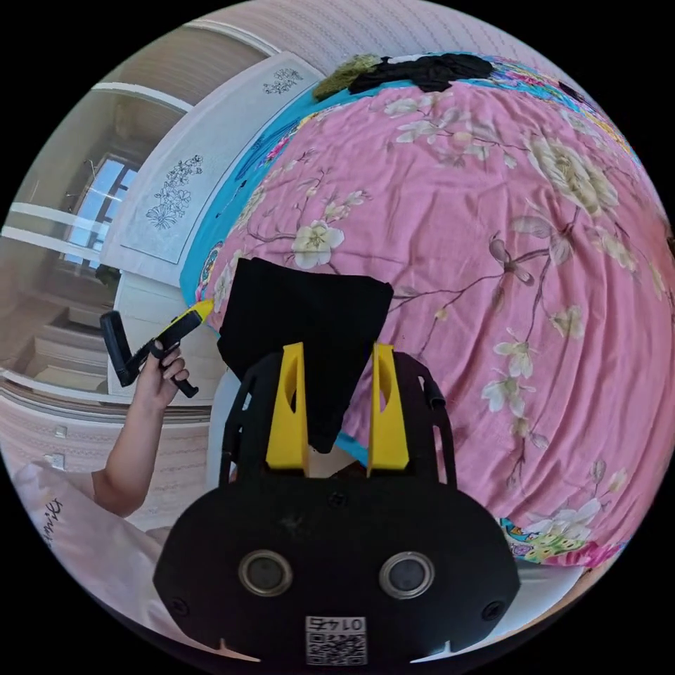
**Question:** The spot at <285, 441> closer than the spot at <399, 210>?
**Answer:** Yep.

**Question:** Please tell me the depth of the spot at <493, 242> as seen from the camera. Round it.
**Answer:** ~15 cm.

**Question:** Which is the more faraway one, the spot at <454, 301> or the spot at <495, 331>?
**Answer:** The spot at <454, 301>.

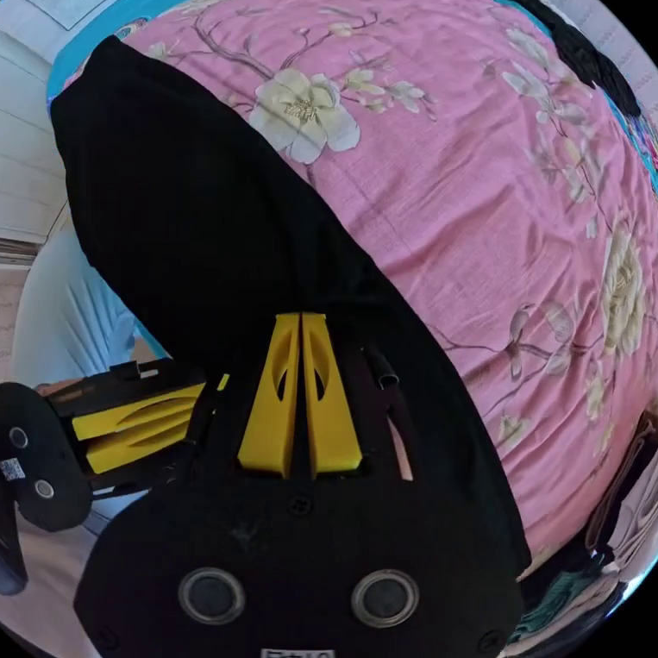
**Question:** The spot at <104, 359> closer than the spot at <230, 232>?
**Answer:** Nope.

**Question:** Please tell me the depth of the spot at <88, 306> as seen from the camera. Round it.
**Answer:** ~21 cm.

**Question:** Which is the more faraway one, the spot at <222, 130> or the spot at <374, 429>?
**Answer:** The spot at <222, 130>.

